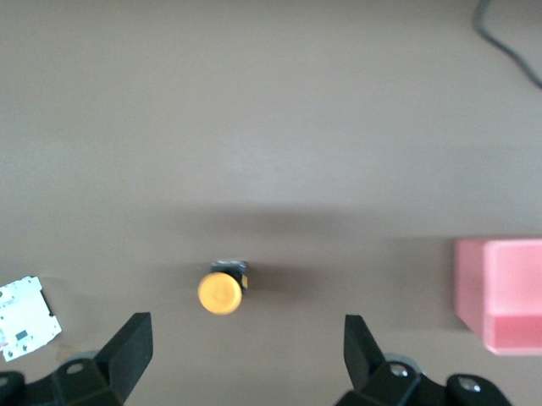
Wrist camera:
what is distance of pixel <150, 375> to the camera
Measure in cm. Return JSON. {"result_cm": 39}
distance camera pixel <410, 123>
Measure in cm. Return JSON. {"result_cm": 37}
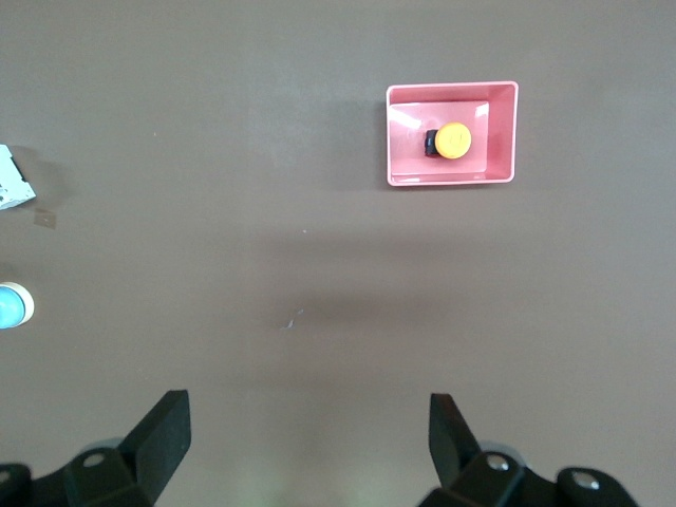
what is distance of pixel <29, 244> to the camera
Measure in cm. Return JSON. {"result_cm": 56}
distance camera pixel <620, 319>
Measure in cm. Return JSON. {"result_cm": 57}
